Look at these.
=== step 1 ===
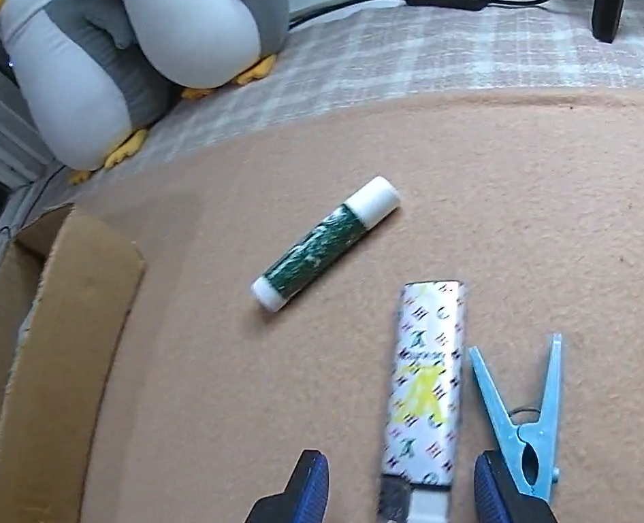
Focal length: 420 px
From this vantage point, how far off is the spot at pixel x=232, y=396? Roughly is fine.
17 cm

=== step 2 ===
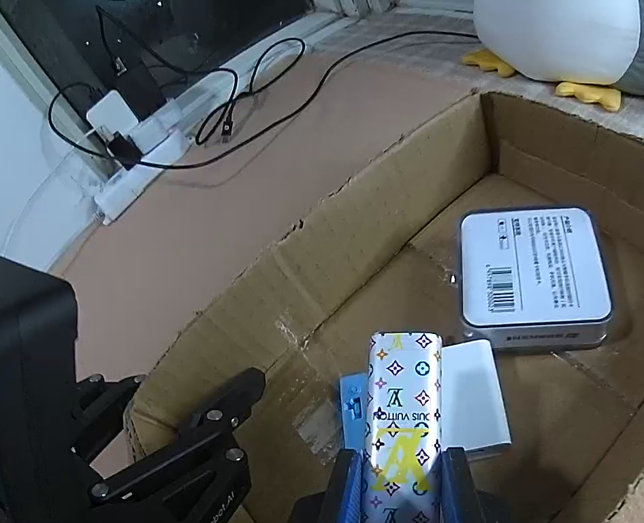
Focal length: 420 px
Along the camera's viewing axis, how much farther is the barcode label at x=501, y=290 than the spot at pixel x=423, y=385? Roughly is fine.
5 cm

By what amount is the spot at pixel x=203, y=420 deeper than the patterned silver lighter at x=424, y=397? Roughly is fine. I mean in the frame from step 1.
5 cm

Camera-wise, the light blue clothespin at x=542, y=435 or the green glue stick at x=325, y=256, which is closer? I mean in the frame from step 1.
The light blue clothespin

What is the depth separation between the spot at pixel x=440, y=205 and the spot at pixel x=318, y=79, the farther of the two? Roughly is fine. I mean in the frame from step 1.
11 cm

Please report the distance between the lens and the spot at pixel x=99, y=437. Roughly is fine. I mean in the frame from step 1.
21 cm

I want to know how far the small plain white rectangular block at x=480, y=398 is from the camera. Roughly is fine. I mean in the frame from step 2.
15 cm

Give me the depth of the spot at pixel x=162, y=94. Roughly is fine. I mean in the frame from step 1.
38 cm

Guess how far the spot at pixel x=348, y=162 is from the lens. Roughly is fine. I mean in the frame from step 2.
32 cm

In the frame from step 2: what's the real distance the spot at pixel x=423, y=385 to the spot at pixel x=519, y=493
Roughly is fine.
8 cm

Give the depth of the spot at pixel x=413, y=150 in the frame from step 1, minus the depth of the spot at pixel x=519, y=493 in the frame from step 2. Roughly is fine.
6 cm

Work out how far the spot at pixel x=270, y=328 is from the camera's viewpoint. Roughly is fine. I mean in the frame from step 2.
22 cm

